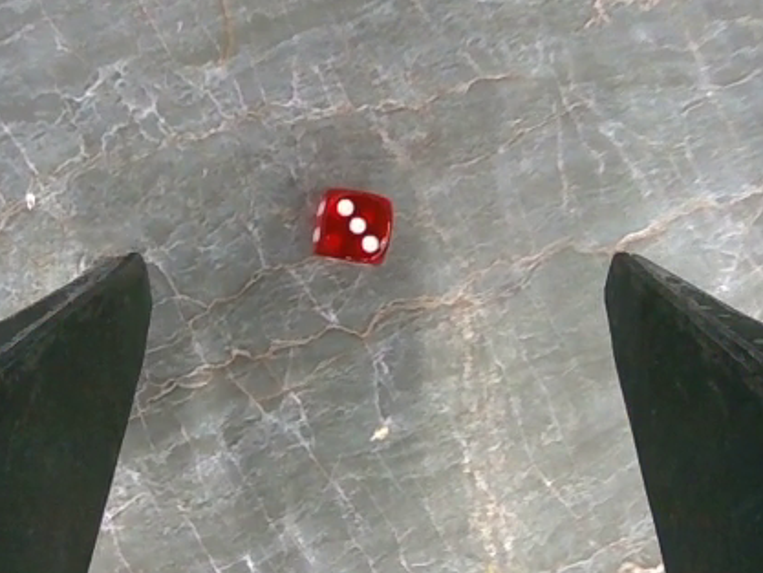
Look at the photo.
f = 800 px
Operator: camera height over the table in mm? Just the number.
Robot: 209
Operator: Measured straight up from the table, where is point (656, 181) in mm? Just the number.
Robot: 0
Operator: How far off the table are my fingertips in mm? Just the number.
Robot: 61
